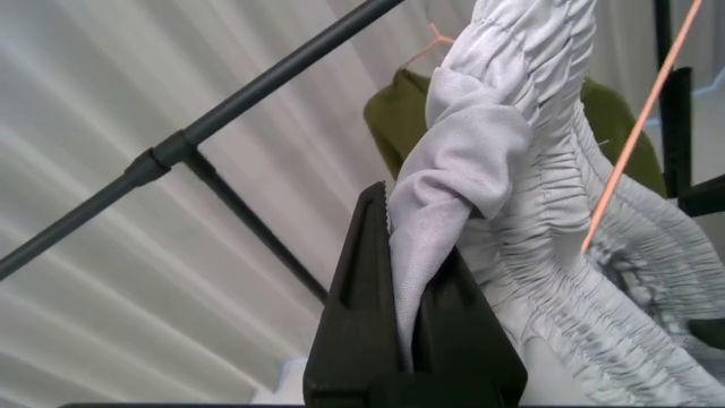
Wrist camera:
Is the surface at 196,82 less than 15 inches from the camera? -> no
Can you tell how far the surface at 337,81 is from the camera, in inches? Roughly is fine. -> 41 inches
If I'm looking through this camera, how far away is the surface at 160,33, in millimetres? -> 802 millimetres
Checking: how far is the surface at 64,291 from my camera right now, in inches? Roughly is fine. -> 42 inches
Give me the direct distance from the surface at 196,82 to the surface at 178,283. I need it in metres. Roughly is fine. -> 0.69 metres
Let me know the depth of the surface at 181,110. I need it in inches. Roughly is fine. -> 35 inches
